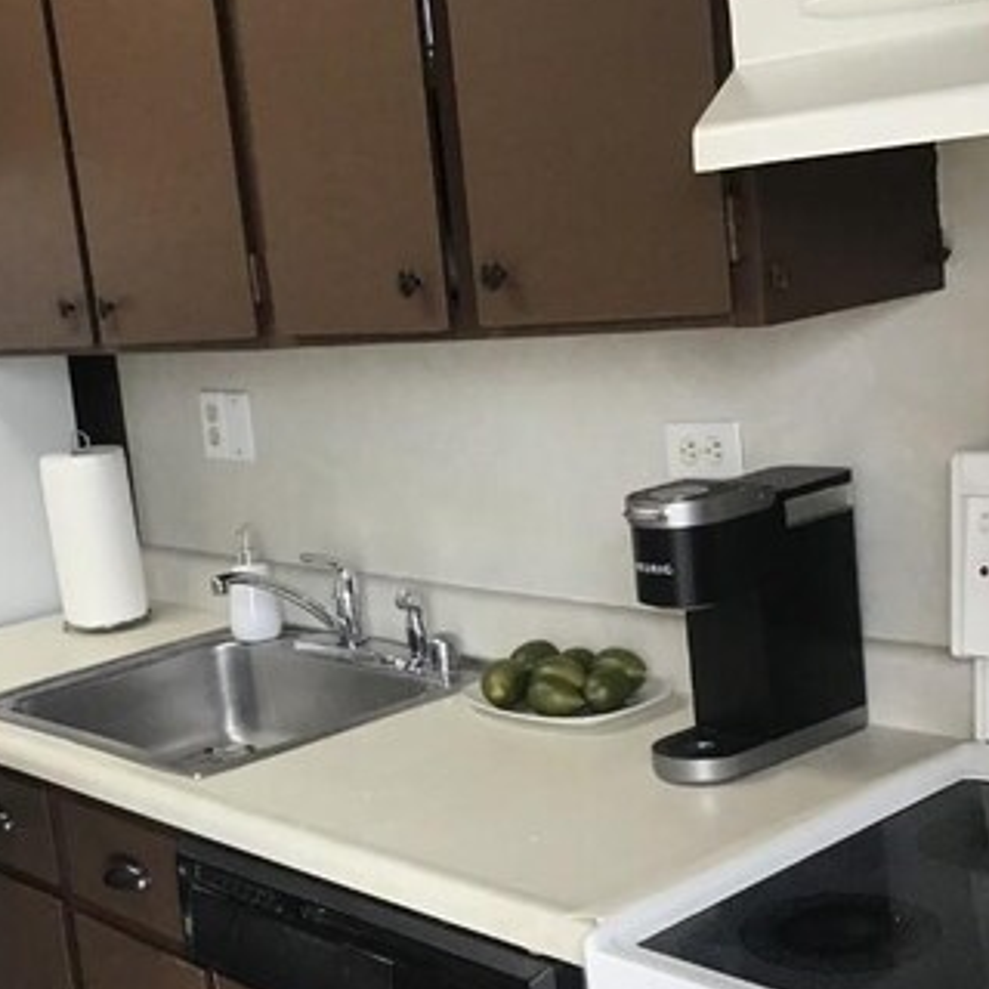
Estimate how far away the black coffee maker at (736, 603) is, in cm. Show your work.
Opposite edges: (746, 472), (746, 777)
True size ≈ 32.2 cm
Size in the image = 777 − 472 = 305 px
Focal length ≈ 1780 px
Depth = focal length × true size ÷ size in the image = 1780 × 32.2 ÷ 305 = 187.9 cm
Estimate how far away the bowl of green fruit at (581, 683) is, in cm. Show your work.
Opposite edges: (479, 676), (669, 694)
True size ≈ 23.3 cm
Size in the image = √((669 − 479)² + (694 − 676)²) = 191 px
Depth = focal length × true size ÷ size in the image = 1780 × 23.3 ÷ 191 = 217.1 cm
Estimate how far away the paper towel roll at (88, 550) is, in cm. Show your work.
Opposite edges: (79, 447), (110, 632)
True size ≈ 30.4 cm
Size in the image = √((110 − 79)² + (632 − 447)²) = 188 px
Depth = focal length × true size ÷ size in the image = 1780 × 30.4 ÷ 188 = 287.8 cm
